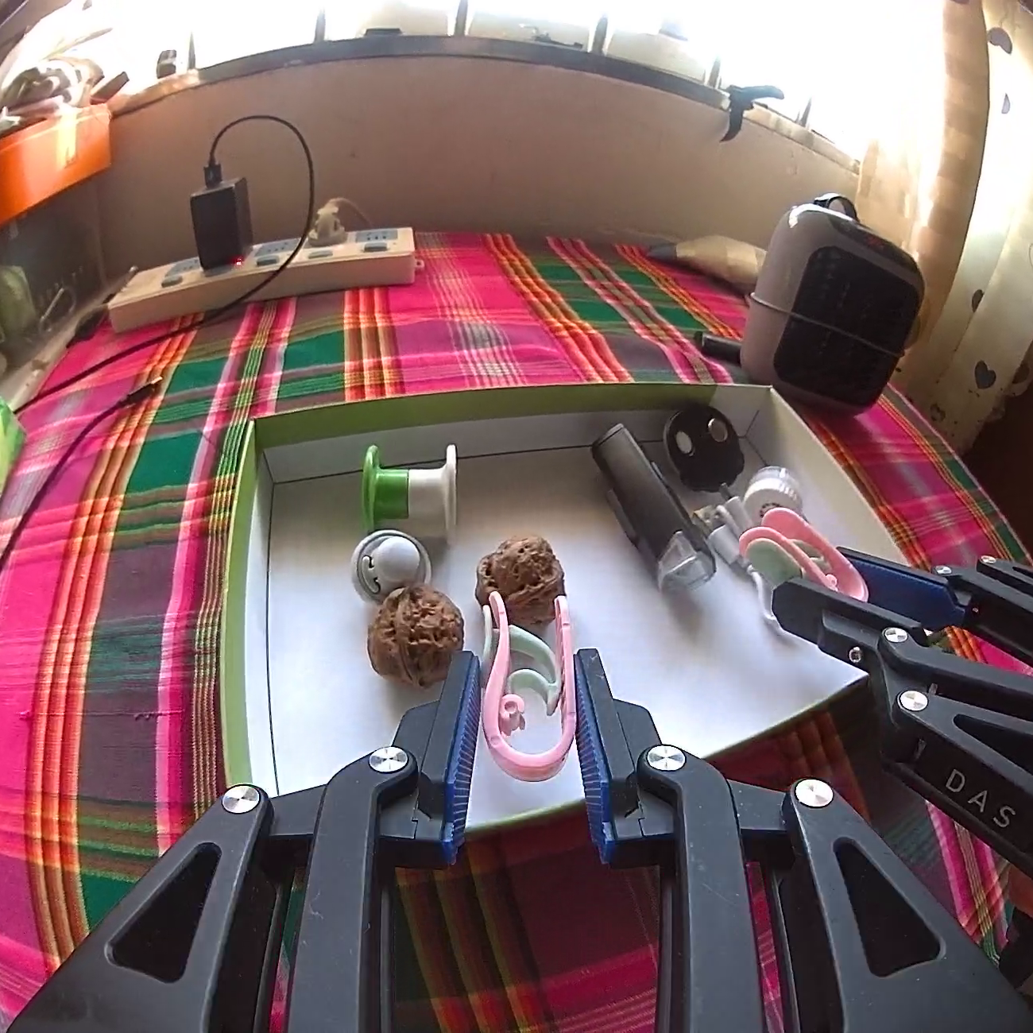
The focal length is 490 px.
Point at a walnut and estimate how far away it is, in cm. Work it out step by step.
Location: (419, 629)
Opposite edges: (391, 678), (440, 593)
Span in pixels = √((440 - 391)² + (678 - 593)²) = 98 px
Real span ≈ 2.8 cm
Distance = focal length · real span / span in pixels = 490 · 2.8 / 98 = 14.0 cm
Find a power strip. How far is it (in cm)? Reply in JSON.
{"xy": [374, 256], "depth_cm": 29.3}
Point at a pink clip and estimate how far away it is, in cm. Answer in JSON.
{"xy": [503, 708], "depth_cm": 11.4}
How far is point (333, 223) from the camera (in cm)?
29.9
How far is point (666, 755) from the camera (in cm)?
7.7
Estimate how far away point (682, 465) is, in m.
0.200
